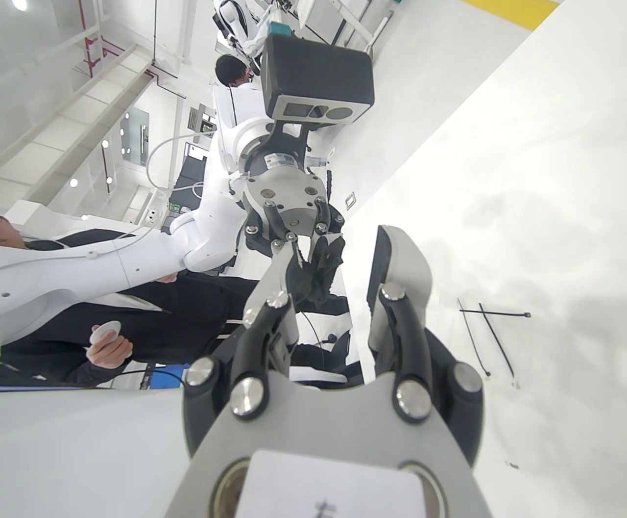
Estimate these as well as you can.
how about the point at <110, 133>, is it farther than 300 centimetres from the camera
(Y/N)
Y.
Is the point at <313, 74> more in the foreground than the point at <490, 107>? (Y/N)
Y.
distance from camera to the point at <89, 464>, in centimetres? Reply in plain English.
In this image, the depth of the point at <89, 464> is roughly 24.2 centimetres.
